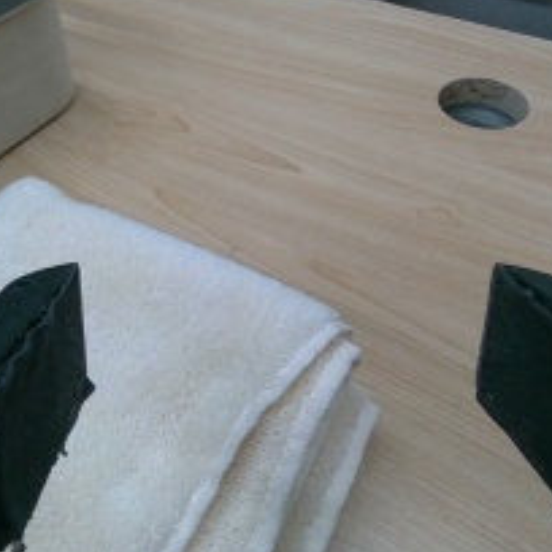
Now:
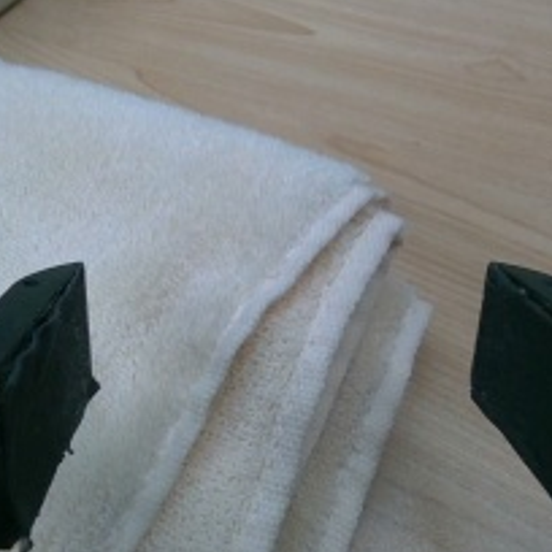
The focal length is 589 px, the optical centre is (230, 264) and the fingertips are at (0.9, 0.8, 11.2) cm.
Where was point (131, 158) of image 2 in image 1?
[168, 288]
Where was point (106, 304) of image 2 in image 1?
[148, 398]
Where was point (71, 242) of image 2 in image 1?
[121, 348]
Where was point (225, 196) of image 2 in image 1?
[237, 324]
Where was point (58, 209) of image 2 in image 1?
[112, 322]
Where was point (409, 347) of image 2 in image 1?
[362, 439]
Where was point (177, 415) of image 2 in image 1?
[200, 482]
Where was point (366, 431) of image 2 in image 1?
[328, 500]
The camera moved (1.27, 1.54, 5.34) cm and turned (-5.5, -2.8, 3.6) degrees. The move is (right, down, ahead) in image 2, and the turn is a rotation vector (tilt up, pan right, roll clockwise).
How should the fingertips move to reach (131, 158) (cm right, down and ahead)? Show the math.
Match in image 1: (168, 288)
Lens distortion: small
With the camera's turn undone = (168, 288) rotated by (5.5, 2.8, -3.6) degrees = (197, 234)
Shift in y = 234 - 158 = 76 px
Pixels from centre = 234 - 264 = -30 px
Depth = (focal length * move down - pixels from centre * move ahead) / shift = (589 * 1.54 - (-30) * 5.34) / 76 = (907.06 - (-160.2)) / 76 = 1067.26 / 76 = 14.0 cm
Right of the camera = (x - centre x) * depth / focal length = (131 - 230) * 14.0 / 589 = -2.4 cm
Down from the camera = (y - centre y) * depth / focal length = (158 - 264) * 14.0 / 589 = -2.5 cm
Offset = (right, down, depth) - fingertips = (-2.4, -2.5, 14.0) - (0.9, 0.8, 11.2) = (-3.3, -3.3, 2.8) cm
Would the fingertips close on that exact spot? no
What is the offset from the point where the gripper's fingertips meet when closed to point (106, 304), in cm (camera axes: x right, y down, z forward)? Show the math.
Match in image 1: (148, 398)
Lens distortion: small
With the camera's turn undone = (148, 398) rotated by (5.5, 2.8, -3.6) degrees = (185, 343)
Shift in x = 185 - 106 = 79 px
Pixels from centre = 185 - 230 = -45 px
Depth = (focal length * move right - pixels from centre * move ahead) / shift = (589 * 1.27 - (-45) * 5.34) / 79 = (748.03 - (-240.3)) / 79 = 988.33 / 79 = 12.5 cm
Right of the camera = (x - centre x) * depth / focal length = (106 - 230) * 12.5 / 589 = -2.6 cm
Down from the camera = (y - centre y) * depth / focal length = (304 - 264) * 12.5 / 589 = 0.8 cm
Offset = (right, down, depth) - fingertips = (-2.6, 0.8, 12.5) - (0.9, 0.8, 11.2) = (-3.5, 0.0, 1.3) cm
Would the fingertips close on that exact spot? maybe
